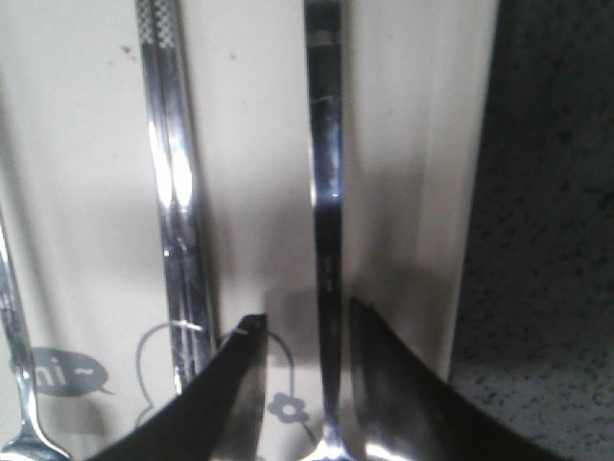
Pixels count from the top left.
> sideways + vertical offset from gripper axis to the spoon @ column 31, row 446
It's 8.4 cm to the left and 4.1 cm down.
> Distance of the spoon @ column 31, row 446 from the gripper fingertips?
Around 9.4 cm, I'd say.
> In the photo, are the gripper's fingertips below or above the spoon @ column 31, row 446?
The gripper's fingertips appear above the spoon @ column 31, row 446 in the photo.
